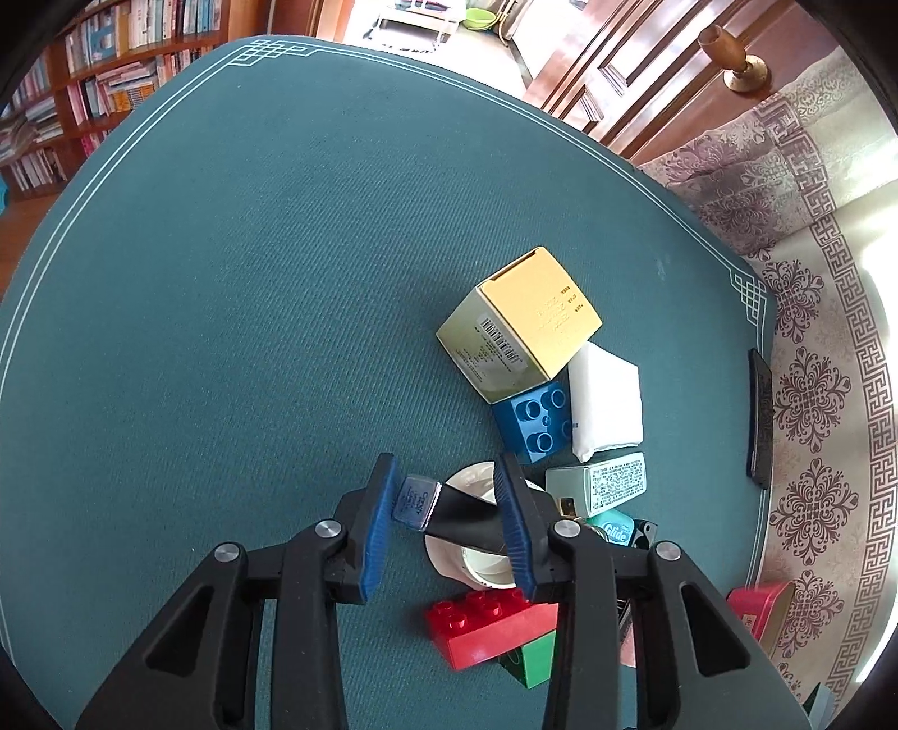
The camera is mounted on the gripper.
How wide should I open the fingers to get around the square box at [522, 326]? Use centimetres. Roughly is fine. ~4 centimetres
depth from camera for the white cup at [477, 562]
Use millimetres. ~126 millimetres
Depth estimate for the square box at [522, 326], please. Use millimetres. ~121 millimetres
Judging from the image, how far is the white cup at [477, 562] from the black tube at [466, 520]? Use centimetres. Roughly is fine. ~4 centimetres
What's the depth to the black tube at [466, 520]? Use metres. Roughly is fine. ~0.10 metres
